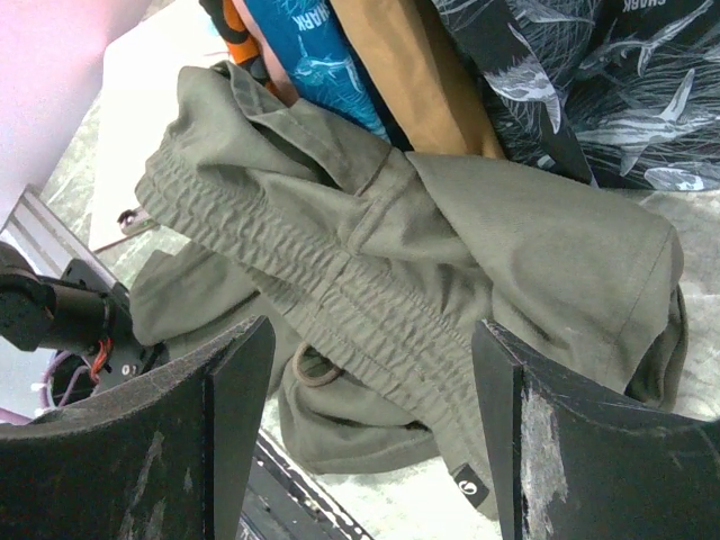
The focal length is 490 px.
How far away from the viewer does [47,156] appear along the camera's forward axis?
70.5 centimetres

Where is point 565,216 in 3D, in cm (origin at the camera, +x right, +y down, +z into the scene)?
(10.1, -2.6, 23.3)

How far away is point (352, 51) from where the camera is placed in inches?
10.82

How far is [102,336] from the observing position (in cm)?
50.6

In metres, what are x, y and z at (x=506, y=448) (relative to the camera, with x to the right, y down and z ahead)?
(0.032, 0.038, 0.103)

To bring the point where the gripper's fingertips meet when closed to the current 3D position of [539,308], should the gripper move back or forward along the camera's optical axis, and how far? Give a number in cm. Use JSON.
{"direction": "forward", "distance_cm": 7.8}

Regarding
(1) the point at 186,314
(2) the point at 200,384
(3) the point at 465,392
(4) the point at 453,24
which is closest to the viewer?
(2) the point at 200,384

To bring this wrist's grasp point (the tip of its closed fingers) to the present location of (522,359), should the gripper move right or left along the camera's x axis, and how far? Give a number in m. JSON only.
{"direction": "right", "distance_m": 0.030}

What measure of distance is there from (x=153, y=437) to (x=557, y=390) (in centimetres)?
6.7

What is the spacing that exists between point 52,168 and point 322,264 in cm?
59.6

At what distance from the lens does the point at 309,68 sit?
0.29 metres

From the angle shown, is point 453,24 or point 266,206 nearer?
point 453,24

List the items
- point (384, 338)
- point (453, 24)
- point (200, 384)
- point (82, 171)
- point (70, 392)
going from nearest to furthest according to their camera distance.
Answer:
point (200, 384)
point (453, 24)
point (384, 338)
point (70, 392)
point (82, 171)

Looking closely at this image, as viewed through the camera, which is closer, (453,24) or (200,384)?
(200,384)

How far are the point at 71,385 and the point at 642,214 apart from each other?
55.6 centimetres

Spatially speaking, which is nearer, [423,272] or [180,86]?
[423,272]

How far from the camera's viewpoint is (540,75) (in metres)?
0.25

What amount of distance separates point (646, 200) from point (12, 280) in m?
0.49

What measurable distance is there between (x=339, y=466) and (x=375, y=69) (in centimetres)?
25.4

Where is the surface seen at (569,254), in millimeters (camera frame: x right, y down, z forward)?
(101, -7, 229)

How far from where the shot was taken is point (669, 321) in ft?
0.82

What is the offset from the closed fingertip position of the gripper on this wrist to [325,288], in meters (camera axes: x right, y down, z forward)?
(-0.025, -0.006, 0.163)

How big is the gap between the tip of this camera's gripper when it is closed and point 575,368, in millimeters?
123

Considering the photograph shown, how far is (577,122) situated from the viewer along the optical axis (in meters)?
0.32

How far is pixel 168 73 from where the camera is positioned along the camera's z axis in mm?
605

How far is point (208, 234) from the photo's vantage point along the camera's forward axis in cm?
31.3

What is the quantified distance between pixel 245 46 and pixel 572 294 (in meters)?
0.26
